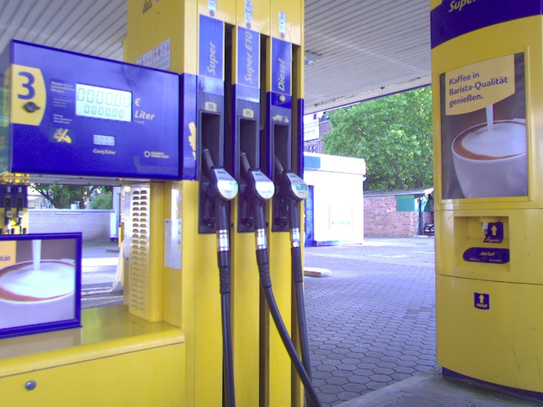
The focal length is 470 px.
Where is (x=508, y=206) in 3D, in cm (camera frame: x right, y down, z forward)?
(170, 2, 338)

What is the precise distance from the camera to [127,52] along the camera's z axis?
4.46 feet

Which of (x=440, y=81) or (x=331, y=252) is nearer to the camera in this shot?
(x=440, y=81)

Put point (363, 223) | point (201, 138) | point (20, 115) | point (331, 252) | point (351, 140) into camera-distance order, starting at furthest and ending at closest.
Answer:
point (351, 140) > point (363, 223) > point (331, 252) > point (201, 138) > point (20, 115)

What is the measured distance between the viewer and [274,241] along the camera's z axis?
10.7 metres

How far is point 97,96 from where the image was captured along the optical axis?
1257mm

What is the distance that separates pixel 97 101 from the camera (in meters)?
1.26

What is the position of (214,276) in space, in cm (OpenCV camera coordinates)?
(-123, 151, 1013)

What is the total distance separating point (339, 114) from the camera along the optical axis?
136ft

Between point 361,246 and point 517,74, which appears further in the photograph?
point 361,246

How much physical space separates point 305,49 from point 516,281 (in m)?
10.9

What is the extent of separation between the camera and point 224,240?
20.0 metres

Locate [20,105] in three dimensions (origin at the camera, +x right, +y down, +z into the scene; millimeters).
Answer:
(-727, -272, 1357)

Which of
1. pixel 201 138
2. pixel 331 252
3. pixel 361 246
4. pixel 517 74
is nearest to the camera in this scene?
pixel 201 138

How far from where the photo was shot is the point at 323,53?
1.81 m

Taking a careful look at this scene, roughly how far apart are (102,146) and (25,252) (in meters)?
7.24

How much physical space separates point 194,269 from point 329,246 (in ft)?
38.2

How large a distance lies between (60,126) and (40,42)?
356mm

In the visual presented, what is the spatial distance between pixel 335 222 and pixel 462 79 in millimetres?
20813

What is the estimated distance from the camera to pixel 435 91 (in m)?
3.87

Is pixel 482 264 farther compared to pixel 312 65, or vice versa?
pixel 482 264

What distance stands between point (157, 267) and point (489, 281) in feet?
24.5

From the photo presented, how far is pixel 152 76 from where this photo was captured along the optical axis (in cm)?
157
